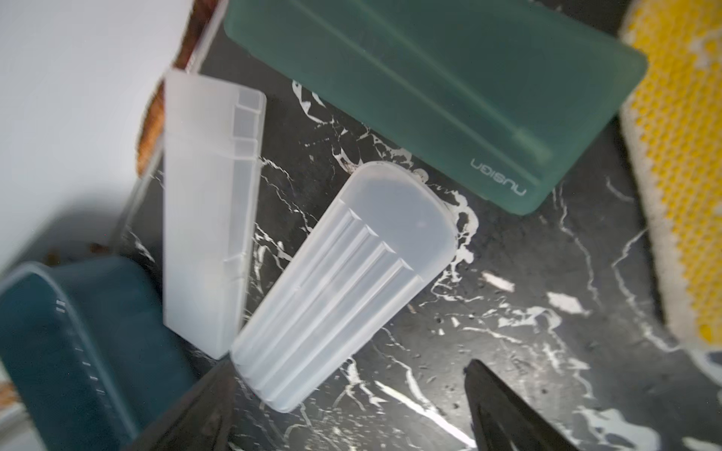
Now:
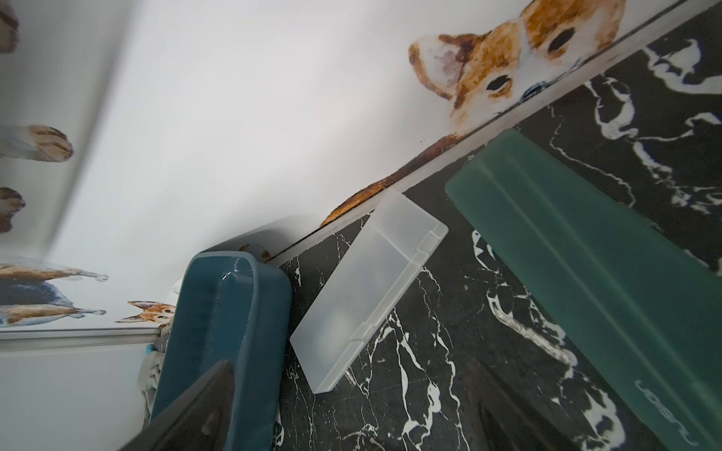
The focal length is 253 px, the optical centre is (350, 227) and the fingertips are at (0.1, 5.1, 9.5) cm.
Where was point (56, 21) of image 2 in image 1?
out of view
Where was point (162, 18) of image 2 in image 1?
out of view
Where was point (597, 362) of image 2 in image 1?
[439, 163]
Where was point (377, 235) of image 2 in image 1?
[188, 143]
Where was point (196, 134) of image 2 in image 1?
out of view
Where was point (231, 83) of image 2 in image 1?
out of view
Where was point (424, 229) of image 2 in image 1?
[229, 106]
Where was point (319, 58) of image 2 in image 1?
out of view
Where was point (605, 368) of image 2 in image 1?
[446, 164]
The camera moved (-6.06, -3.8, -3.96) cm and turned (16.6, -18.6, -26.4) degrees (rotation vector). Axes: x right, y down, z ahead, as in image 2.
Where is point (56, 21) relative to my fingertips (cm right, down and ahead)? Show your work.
Same point in image 1: out of view, so can't triangulate
Depth by eye ≈ 15.1 cm
Right of the camera ≈ -17.5 cm
Down from the camera ≈ -11.6 cm
From the fingertips = (right, down, depth) - fingertips = (-17.5, -11.6, 15.1) - (0.1, 5.1, 9.5) = (-17.6, -16.7, 5.6) cm
Is that point where the fingertips would close? no
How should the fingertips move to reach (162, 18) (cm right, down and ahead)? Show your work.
Same point in image 1: out of view, so can't triangulate
Depth by eye ≈ 15.9 cm
Right of the camera ≈ -11.8 cm
Down from the camera ≈ -12.3 cm
From the fingertips = (right, down, depth) - fingertips = (-11.8, -12.3, 15.9) - (0.1, 5.1, 9.5) = (-11.9, -17.4, 6.4) cm
Is that point where the fingertips would close? no
